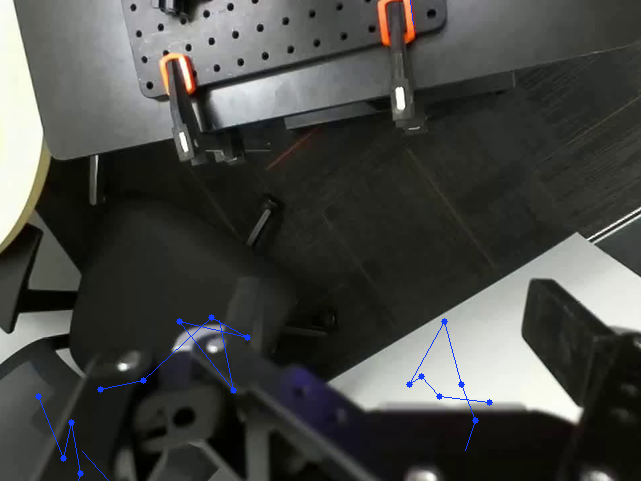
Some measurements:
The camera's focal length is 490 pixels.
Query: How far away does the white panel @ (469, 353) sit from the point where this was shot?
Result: 96.5cm
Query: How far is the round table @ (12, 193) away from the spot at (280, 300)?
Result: 50.7cm
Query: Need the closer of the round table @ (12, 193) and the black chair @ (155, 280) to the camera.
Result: the round table
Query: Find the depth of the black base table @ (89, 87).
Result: 50.8cm
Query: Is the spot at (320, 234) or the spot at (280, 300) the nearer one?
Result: the spot at (280, 300)
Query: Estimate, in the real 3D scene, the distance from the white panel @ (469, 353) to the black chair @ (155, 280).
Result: 64.7cm
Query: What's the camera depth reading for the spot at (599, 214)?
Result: 123.8cm
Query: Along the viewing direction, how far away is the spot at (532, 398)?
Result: 68.5cm
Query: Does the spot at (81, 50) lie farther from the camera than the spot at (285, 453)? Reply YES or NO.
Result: YES
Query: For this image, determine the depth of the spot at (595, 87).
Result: 119.1cm
